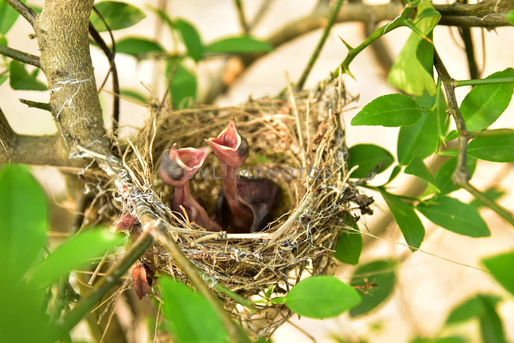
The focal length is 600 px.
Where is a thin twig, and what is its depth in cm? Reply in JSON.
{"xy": [111, 68], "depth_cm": 25.2}
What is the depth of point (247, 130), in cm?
32.0
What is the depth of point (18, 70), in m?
0.252
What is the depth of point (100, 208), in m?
0.264
